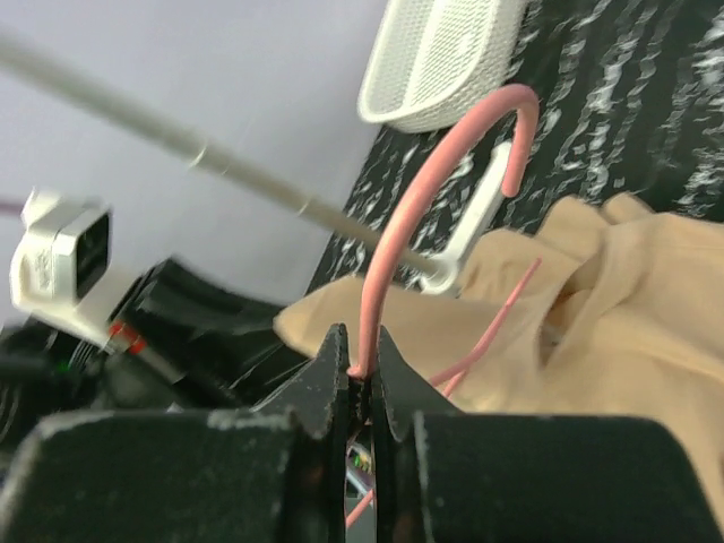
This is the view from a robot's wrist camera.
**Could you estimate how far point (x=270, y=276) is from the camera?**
79.6 centimeters

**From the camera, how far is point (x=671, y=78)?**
45.4 centimeters

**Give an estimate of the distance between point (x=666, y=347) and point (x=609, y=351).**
4.6 centimeters

